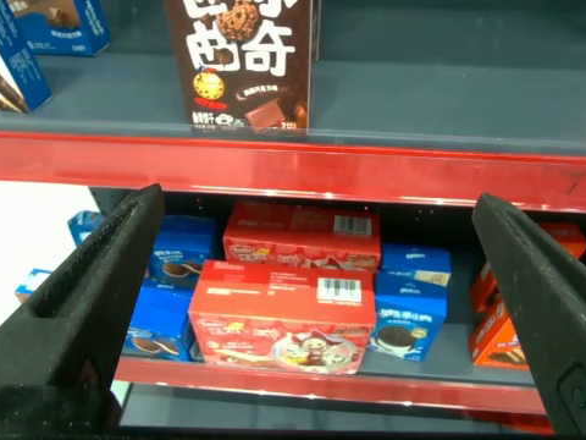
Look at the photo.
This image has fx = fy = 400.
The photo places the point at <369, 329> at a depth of 18 inches.
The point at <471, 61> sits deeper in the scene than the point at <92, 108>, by 3 inches.
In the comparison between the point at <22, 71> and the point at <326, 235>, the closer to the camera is the point at <22, 71>.
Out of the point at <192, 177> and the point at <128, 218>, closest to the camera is the point at <128, 218>.
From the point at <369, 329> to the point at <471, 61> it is 12 inches.
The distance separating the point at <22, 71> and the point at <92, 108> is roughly 2 inches.
